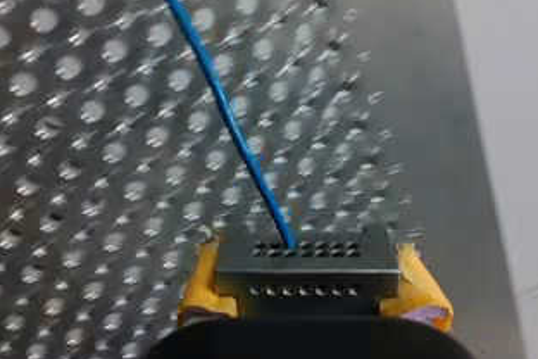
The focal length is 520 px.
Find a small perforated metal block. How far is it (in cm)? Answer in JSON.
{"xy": [326, 278], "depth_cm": 11.4}
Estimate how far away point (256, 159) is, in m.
0.247
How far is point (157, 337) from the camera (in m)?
0.270
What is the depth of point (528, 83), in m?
0.273
